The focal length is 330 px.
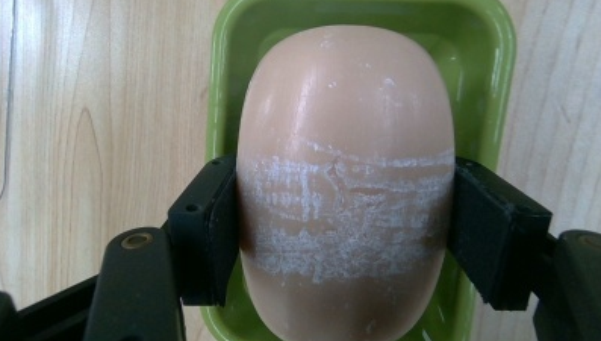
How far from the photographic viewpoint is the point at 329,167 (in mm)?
65

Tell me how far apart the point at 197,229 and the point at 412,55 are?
58 mm

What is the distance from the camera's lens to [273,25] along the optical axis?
0.351ft

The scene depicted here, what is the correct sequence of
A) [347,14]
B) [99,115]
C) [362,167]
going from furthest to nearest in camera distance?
[99,115] > [347,14] > [362,167]

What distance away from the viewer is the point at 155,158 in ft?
0.50

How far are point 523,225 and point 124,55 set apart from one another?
162 millimetres

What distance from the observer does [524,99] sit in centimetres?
12.1

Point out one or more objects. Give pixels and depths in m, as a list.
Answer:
- soap (345,188): 0.065 m
- green dish (229,82): 0.107 m

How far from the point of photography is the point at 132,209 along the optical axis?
15.6cm

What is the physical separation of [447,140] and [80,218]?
0.17 metres

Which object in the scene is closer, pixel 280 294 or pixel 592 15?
pixel 280 294

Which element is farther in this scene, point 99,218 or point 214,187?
point 99,218

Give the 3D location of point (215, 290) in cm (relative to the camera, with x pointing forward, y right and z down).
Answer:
(6.9, -1.8, 2.5)

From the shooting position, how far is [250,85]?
0.08 metres

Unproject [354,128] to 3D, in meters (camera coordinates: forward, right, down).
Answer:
(0.064, 0.011, -0.008)

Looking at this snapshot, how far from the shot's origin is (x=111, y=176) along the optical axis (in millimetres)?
157

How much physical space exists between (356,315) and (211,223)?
38 millimetres

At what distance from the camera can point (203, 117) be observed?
14.4 cm
